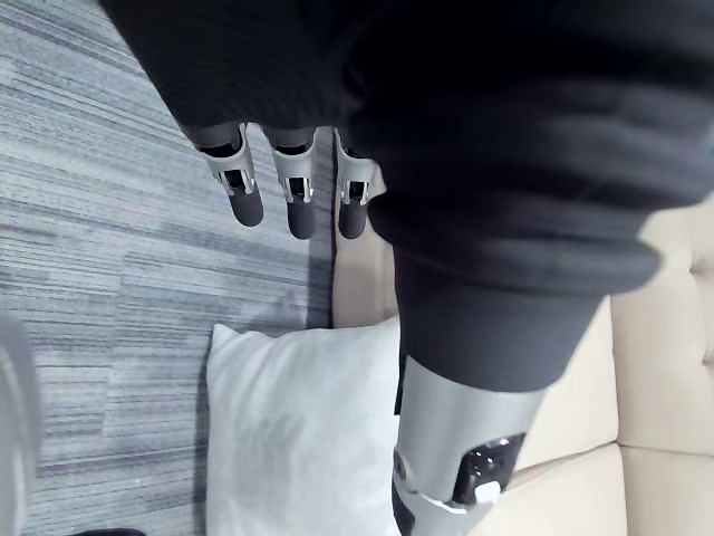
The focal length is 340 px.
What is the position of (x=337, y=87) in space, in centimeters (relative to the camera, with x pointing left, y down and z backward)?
(0.5, -3.7, -6.6)

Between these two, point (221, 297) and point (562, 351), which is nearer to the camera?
point (562, 351)

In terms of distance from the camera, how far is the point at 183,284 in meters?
0.520

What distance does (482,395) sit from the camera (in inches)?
2.45

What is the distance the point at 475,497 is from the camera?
0.073 metres

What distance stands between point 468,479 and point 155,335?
53.6 cm

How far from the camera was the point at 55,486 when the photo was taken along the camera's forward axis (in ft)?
1.367

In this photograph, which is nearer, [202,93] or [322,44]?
[322,44]

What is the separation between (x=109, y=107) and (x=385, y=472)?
0.625 metres

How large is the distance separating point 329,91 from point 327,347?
435mm

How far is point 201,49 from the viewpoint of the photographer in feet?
0.222

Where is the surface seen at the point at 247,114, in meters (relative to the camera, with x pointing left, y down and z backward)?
(0.032, -0.044, -0.091)

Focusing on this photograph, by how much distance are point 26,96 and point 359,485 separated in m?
0.658

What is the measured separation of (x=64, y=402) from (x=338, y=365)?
0.356 metres

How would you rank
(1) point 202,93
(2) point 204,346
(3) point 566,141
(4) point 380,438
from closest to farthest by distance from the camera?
(3) point 566,141
(1) point 202,93
(4) point 380,438
(2) point 204,346

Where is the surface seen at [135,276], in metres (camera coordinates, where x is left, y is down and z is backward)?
(0.334, -0.004, -0.490)

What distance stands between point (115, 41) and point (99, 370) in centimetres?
48.5

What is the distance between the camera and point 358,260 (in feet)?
2.269

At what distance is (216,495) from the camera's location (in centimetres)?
49.3

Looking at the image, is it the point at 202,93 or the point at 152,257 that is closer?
the point at 202,93

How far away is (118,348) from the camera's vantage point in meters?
0.471

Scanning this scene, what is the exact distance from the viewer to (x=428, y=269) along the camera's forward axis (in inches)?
2.37

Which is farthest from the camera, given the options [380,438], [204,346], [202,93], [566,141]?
[204,346]
